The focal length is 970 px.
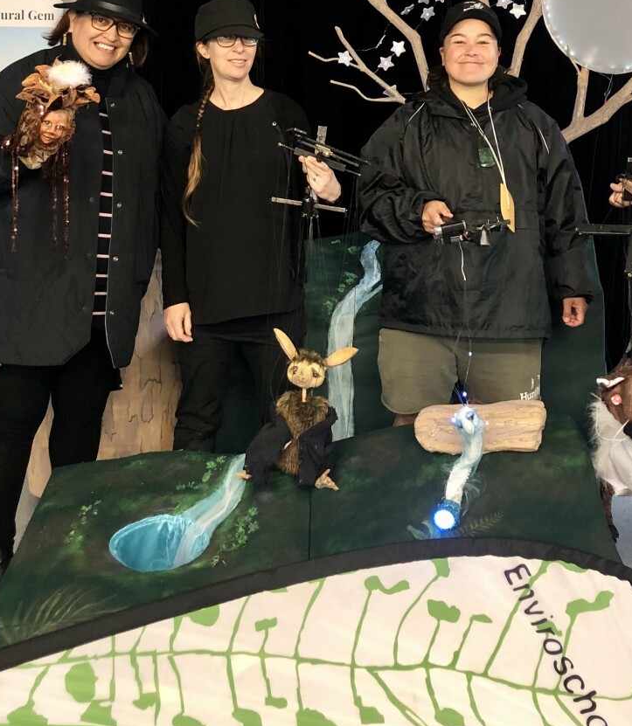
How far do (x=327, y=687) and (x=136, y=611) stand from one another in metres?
0.35

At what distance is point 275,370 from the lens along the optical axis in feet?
7.52

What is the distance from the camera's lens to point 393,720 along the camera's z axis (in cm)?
160

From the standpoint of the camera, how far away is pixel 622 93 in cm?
391

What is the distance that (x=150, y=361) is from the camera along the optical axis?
2668mm

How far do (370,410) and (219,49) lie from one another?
1.02 metres

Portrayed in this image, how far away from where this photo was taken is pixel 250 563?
72.3 inches

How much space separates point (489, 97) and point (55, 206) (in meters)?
0.98

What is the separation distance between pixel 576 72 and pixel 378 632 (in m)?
3.37

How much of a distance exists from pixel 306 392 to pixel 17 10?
2.80 metres

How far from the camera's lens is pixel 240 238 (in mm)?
2193

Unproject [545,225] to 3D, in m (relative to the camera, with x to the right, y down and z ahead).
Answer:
(0.52, -0.31, 2.15)

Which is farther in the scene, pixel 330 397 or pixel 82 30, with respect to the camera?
pixel 330 397

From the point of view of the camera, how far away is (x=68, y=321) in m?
2.07

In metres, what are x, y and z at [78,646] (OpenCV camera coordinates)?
(-0.40, 0.48, 1.68)

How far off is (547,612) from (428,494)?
1.23 ft

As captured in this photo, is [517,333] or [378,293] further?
[378,293]

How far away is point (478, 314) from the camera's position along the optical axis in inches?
82.5

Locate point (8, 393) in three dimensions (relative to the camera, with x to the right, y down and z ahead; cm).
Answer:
(-68, 7, 215)

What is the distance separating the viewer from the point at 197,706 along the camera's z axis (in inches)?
63.7
